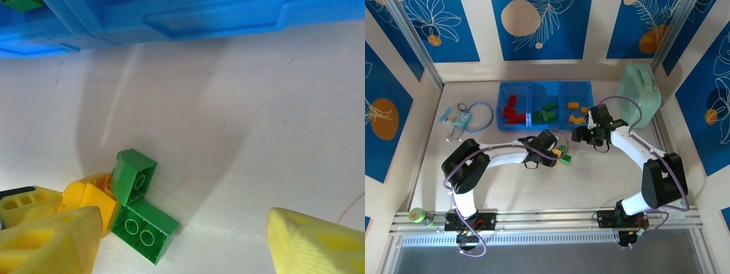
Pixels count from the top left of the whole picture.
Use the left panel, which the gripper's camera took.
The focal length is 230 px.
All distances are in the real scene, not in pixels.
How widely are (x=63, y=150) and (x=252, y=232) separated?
0.20 meters

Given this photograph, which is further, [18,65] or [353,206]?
[18,65]

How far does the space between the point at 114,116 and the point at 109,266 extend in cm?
15.2

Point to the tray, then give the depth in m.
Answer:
[171,17], 0.128 m

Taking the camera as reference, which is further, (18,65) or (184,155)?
(18,65)

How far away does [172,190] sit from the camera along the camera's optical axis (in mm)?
195

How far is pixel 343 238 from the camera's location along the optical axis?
0.07m

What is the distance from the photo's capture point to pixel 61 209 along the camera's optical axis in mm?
204

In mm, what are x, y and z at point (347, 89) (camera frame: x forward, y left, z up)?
(141, -102, 29)

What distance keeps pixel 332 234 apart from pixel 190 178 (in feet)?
0.40

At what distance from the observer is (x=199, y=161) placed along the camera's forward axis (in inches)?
7.18

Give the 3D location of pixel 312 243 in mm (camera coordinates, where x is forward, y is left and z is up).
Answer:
(64, -36, -30)

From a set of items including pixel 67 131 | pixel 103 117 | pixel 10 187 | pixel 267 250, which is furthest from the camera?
pixel 10 187

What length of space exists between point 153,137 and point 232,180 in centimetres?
7.3

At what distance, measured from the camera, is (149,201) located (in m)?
0.20

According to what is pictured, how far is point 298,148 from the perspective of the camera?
0.15 meters

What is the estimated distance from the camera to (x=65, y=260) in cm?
6.7

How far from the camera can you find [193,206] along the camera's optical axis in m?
0.19
